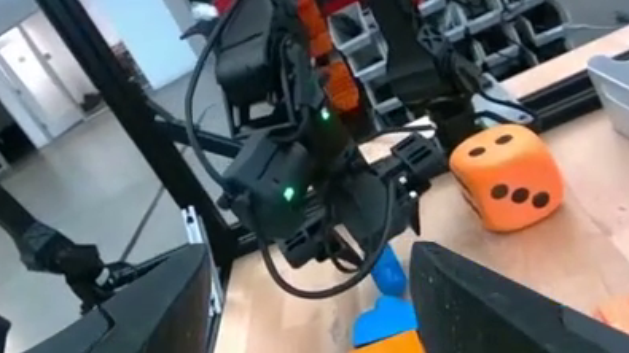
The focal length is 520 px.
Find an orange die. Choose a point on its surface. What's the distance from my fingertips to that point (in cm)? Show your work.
Where the fingertips would meet: pixel (308, 262), depth: about 10.9 cm
Orange die: pixel (502, 162), depth: about 48.0 cm
Ahead = object depth - fingertip depth = 48.0 - 10.9 = 37.1 cm
Right of the fingertips: about 21.8 cm
Down from the fingertips: about -3.0 cm
Distance = sqrt(ahead^2 + right^2 + down^2) = sqrt(37.1^2 + 21.8^2 + (-3.0)^2) = 43.1 cm
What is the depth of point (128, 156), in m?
5.000
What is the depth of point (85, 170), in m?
5.170
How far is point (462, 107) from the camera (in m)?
0.630
